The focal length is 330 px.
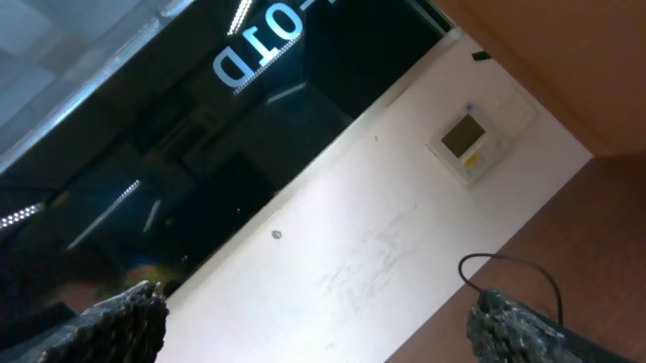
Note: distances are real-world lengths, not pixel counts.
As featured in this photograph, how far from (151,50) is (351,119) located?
463mm

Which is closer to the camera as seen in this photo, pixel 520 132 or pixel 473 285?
pixel 473 285

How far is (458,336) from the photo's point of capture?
547mm

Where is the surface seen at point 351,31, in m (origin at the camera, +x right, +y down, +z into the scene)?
(0.069, -0.328, 0.719)

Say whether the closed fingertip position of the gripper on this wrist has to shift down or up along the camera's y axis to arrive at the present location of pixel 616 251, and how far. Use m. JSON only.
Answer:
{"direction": "down", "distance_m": 0.063}

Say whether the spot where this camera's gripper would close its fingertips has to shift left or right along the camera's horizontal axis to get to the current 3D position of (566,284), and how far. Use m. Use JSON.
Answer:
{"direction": "right", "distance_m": 0.355}

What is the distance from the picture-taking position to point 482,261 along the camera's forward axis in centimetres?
66.1

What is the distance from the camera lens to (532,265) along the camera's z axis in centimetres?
55.0

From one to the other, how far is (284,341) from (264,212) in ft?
0.84

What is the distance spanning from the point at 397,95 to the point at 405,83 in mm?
33

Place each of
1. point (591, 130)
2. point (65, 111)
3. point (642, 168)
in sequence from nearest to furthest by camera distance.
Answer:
point (642, 168) < point (591, 130) < point (65, 111)

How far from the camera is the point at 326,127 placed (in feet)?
2.31

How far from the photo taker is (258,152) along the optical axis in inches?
27.87

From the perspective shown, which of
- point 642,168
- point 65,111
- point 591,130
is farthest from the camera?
point 65,111

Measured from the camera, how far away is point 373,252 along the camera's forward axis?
65.3 cm

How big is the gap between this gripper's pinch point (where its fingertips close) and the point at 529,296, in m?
0.54

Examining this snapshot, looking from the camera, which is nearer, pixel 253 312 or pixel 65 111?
pixel 253 312

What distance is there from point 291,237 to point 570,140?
61.2 cm

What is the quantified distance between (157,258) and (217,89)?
1.300 feet

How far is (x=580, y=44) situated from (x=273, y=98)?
1.839ft

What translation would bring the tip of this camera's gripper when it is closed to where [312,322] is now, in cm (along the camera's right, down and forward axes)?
(-1.5, 24.4, 55.0)

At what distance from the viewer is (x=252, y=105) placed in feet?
2.33

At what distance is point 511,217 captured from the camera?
2.183ft

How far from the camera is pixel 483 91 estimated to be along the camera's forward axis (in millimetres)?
669

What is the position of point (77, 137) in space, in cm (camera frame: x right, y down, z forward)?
(-54.4, -9.7, 72.7)

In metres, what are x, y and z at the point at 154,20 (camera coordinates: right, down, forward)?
(-0.364, -0.353, 0.716)
